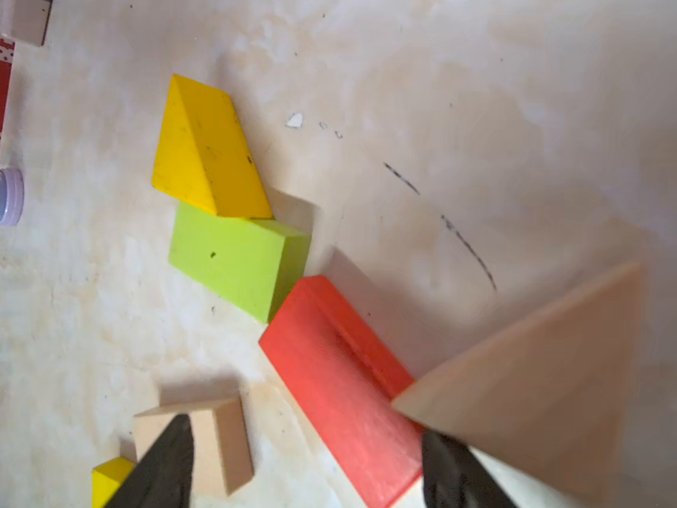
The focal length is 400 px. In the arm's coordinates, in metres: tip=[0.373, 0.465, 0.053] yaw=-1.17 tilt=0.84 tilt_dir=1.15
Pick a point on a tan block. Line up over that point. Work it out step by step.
Tan block: pixel (223, 462)
Spot straight below the gripper: (352, 413)
Error right in the image ≈ -0.057 m
Error up in the image ≈ -0.029 m
Image right, in the arm's axes = (cos(yaw), sin(yaw)) = (cos(-1.17), sin(-1.17)) = (0.390, -0.921)
Image up, in the arm's axes = (-sin(yaw), cos(yaw)) = (0.921, 0.390)
Move = error right × image right + error up × image up = -0.057 × (0.390, -0.921) + (-0.029) × (0.921, 0.390) = (-0.049, 0.041) m
New position = tip + move = (0.373, 0.465) + (-0.049, 0.041) = (0.324, 0.506) m
Distance to move = √((-0.049)² + 0.041²) = 0.064 m
Lined up to begin with (within 0.02 m)? 0.064 ≥ 0.02, so no
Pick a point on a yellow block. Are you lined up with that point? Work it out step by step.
Yellow block: pixel (203, 161)
Spot straight below the gripper: (352, 413)
Error right in the image ≈ -0.049 m
Error up in the image ≈ 0.072 m
Image right, in the arm's axes = (cos(yaw), sin(yaw)) = (cos(-1.17), sin(-1.17)) = (0.390, -0.921)
Image up, in the arm's axes = (-sin(yaw), cos(yaw)) = (0.921, 0.390)
Move = error right × image right + error up × image up = -0.049 × (0.390, -0.921) + 0.072 × (0.921, 0.390) = (0.047, 0.073) m
New position = tip + move = (0.373, 0.465) + (0.047, 0.073) = (0.420, 0.538) m
Distance to move = √(0.047² + 0.073²) = 0.087 m
Lined up (within 0.02 m)? 0.087 ≥ 0.02, so no
